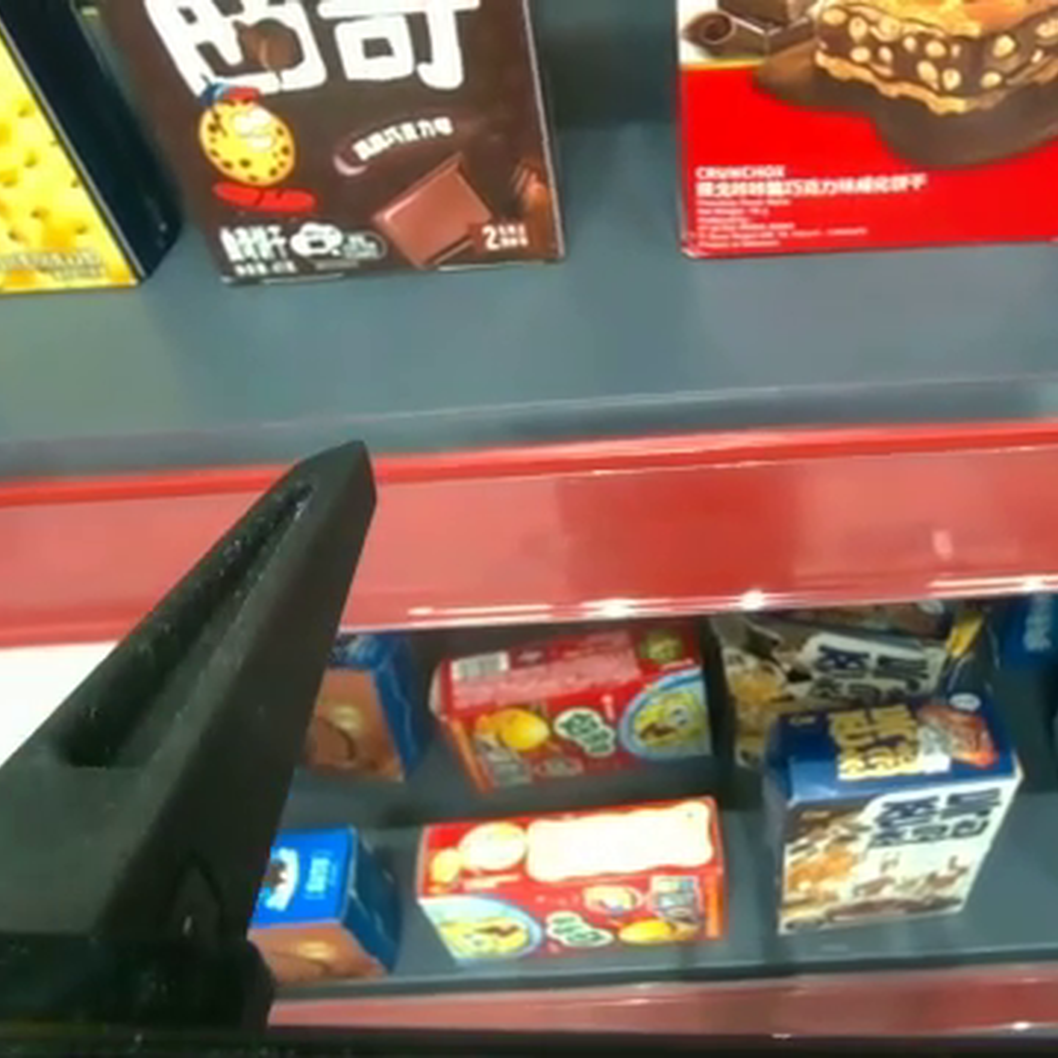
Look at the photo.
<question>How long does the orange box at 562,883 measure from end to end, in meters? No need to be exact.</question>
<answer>0.14 m, roughly.</answer>
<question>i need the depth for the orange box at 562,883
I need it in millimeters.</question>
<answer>The orange box at 562,883 sits about 455 mm away.</answer>
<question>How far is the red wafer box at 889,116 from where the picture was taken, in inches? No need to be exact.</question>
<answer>Looks like 9 in.</answer>
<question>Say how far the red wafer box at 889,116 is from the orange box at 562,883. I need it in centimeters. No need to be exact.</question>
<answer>They're about 36 cm apart.</answer>
